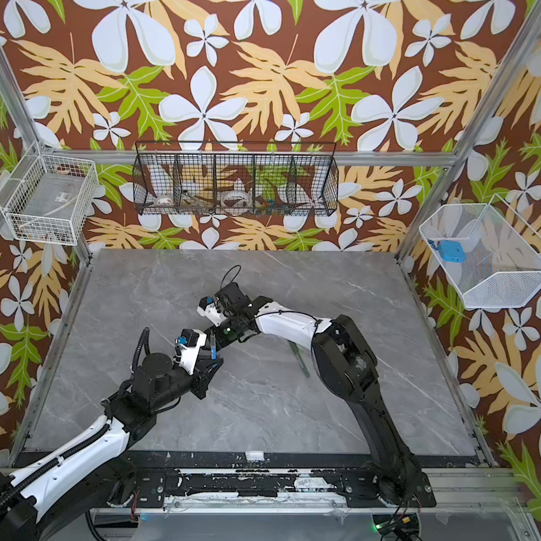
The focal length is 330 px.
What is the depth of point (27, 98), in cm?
84.3
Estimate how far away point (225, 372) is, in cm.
94.2
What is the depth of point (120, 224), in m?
1.163
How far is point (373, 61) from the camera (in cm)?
77.5
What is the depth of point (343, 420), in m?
0.857
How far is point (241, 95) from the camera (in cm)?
83.6
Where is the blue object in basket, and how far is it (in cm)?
(450, 249), 87.5 cm
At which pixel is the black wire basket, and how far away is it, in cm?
(260, 180), 99.5 cm
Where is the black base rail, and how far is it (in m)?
(163, 479), 0.764 m
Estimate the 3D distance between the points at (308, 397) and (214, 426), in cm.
26.3
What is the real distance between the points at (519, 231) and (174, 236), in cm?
98.3
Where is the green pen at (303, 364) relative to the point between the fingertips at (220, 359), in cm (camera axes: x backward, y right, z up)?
-15.8, 23.4, -5.0
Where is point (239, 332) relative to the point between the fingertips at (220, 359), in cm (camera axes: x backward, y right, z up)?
-7.3, 4.8, 5.4
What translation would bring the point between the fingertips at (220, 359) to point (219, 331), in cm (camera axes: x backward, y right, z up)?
-10.5, -0.4, 5.3
